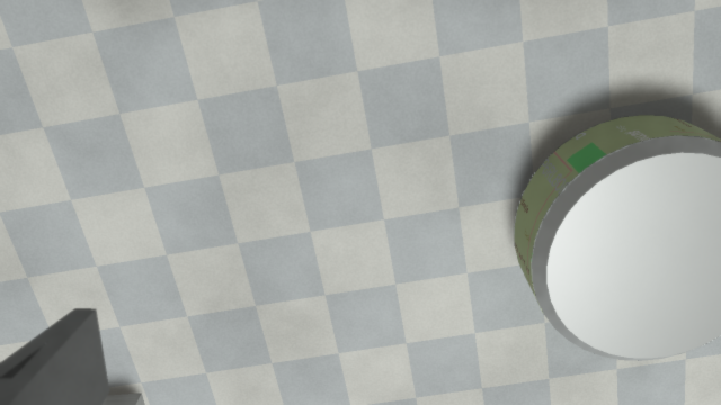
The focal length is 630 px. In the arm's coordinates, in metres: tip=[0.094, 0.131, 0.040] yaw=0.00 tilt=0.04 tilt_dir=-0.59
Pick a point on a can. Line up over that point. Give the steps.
Can: at (626, 237)
Spot straight below the gripper: (394, 130)
Gap right in the picture ~ 0.075 m
Gap up in the picture ~ -0.026 m
Picture right, in the arm's axes = (cos(yaw), sin(yaw)) = (cos(0.00), sin(0.00)) = (1.000, 0.000)
Picture up, in the arm's axes = (-sin(yaw), cos(yaw)) = (0.000, 1.000)
Move = gap right * picture right + gap up * picture up = 0.075 * (1.000, 0.000) + (-0.026) * (0.000, 1.000) = (0.075, -0.026) m
New position = tip + move = (0.094, 0.131) + (0.075, -0.026) = (0.169, 0.105) m
Distance to move = sqrt(0.075**2 + (-0.026)**2) = 0.079 m
Already lined up (within 0.02 m)? 0.079 >= 0.02, so no
